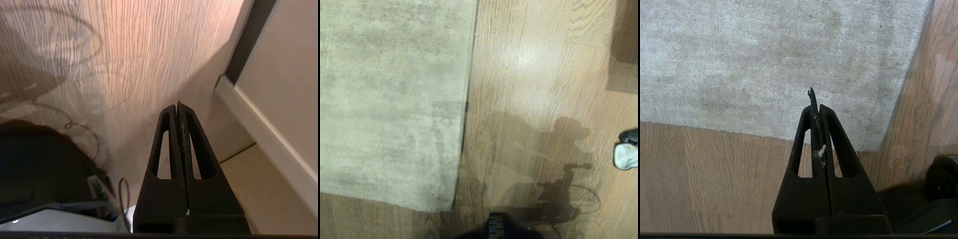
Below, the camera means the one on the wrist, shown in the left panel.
**How far is the pale baseboard seen at (265, 133) from where the picture was taken in inches? Digits only.**
21

**Compare the spot at (98, 14) with the spot at (42, 101): which one is closer to the camera?**
spot at (98, 14)

**For this photo, is the spot at (14, 126) or the spot at (89, 25) closer to the camera?**
spot at (89, 25)

**From this vantage point, how far off is the spot at (265, 140) in inches? Digits only.**
21

**Tell me the distance from the camera to the spot at (172, 53). [inches] Digits only.**
20

**Say the depth of the spot at (14, 65). [inches] Digits only.**
14

**What's the spatial distance between the pale baseboard seen at (265, 133) and the spot at (42, 101) in inches? Digits only.**
20

